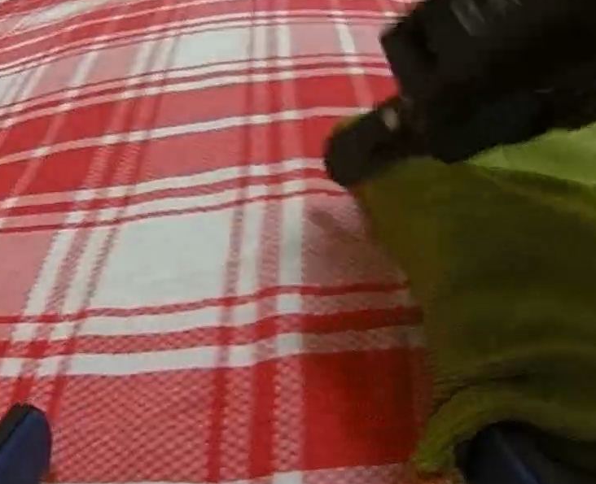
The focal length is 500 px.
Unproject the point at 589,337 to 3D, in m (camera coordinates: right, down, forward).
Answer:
(0.071, 0.022, 0.104)

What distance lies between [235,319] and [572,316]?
9.4 cm

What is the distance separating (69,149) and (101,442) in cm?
15.4

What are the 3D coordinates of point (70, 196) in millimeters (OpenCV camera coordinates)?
(-95, -20, 193)

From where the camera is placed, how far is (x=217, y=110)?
0.232m

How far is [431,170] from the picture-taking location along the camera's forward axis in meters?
0.159

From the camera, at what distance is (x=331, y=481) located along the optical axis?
10.9cm

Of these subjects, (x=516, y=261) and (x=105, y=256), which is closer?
(x=516, y=261)

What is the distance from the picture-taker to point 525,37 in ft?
0.285

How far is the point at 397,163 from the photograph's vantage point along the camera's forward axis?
16.4cm

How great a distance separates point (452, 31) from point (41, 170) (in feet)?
0.625

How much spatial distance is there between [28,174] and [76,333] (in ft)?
0.348

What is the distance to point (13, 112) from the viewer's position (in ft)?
0.833

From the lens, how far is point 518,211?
137mm

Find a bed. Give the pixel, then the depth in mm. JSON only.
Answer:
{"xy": [138, 215], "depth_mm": 181}

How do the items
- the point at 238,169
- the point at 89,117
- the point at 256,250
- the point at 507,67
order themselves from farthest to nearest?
the point at 89,117 → the point at 238,169 → the point at 256,250 → the point at 507,67

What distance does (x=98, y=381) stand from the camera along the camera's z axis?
0.130 m

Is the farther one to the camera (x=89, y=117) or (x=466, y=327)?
(x=89, y=117)
